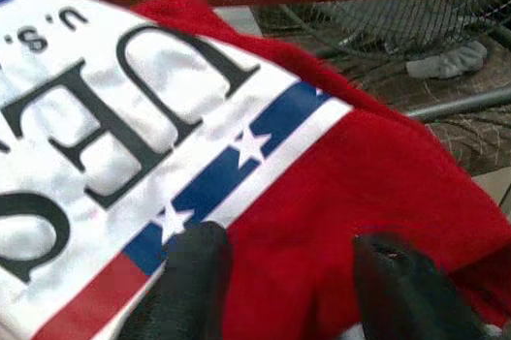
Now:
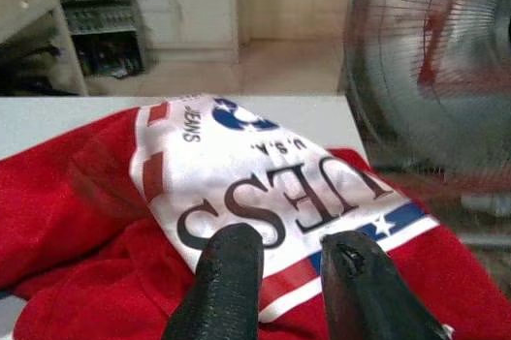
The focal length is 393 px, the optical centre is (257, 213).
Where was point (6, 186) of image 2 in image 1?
out of view
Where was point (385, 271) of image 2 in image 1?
on the gripper
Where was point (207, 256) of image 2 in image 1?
on the gripper
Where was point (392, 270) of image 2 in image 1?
on the gripper
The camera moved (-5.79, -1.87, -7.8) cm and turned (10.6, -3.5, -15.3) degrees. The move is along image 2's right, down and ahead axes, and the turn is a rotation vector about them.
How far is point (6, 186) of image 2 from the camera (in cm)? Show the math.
In image 1: out of view, so can't triangulate
Depth ≈ 24.9 cm
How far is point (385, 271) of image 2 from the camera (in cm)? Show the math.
In image 1: it moves with the camera, so can't triangulate
Depth ≈ 7.5 cm
